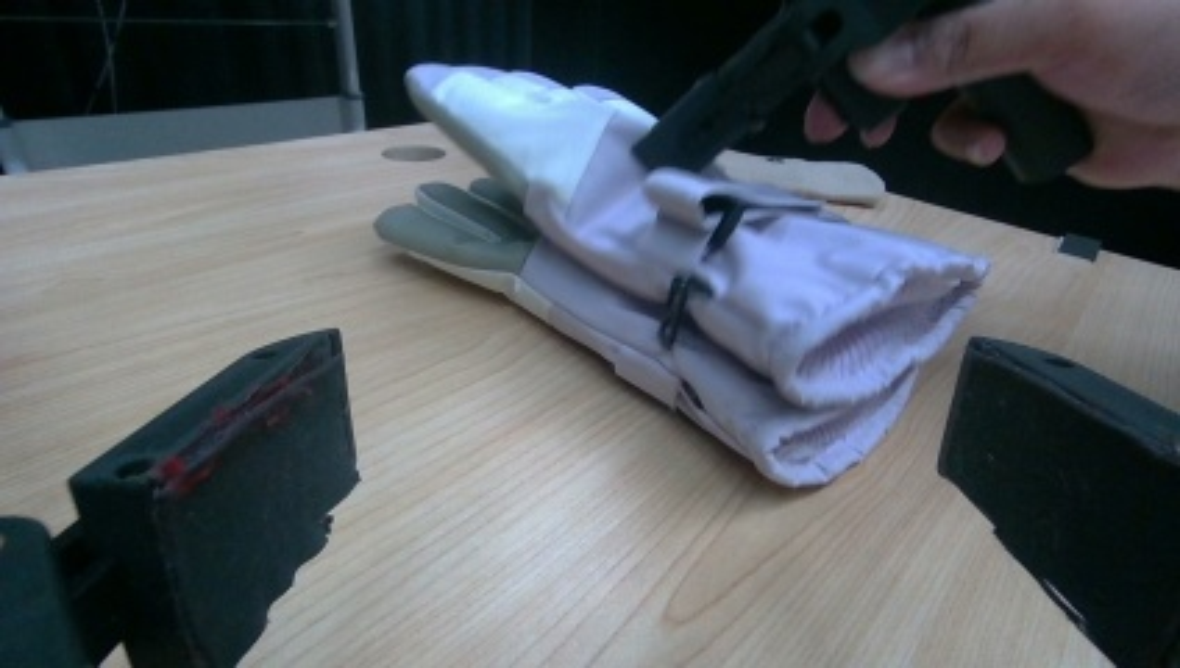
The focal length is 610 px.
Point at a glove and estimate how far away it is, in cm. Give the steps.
Position in the image: (466, 232)
Endpoints: (380, 219), (879, 441)
Size in the image = √((879 - 380)² + (441 - 219)²) = 546 px
Actual size ≈ 23.4 cm
Depth = focal length · actual size / size in the image = 610 · 23.4 / 546 = 26.1 cm
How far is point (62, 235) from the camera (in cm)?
30.5
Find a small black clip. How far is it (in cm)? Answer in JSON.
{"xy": [691, 285], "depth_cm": 19.0}
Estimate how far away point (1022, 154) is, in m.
0.208
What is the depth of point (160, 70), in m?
0.937
